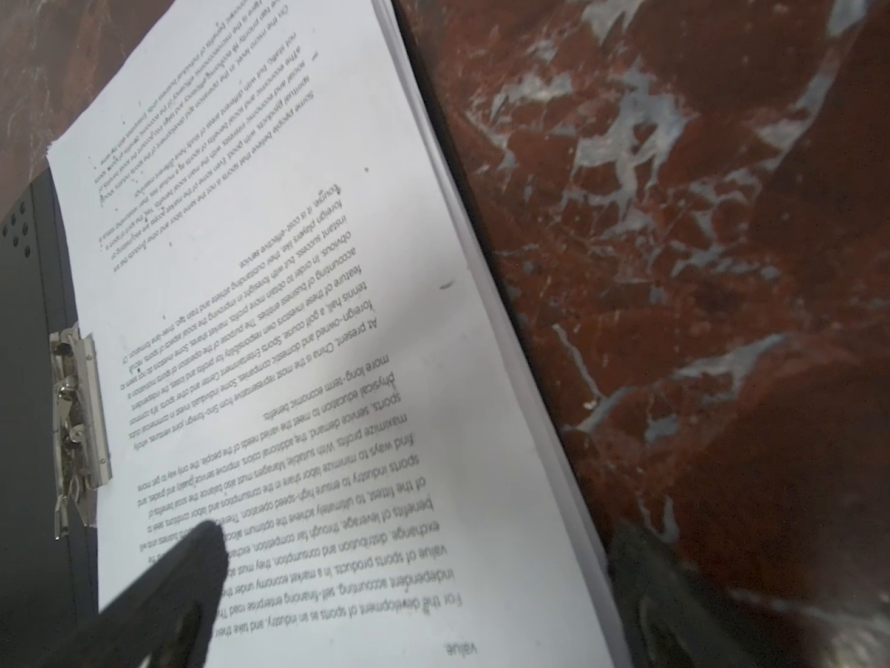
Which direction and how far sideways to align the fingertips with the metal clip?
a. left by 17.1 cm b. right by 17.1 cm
a
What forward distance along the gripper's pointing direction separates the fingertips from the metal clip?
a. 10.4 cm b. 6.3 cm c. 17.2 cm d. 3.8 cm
a
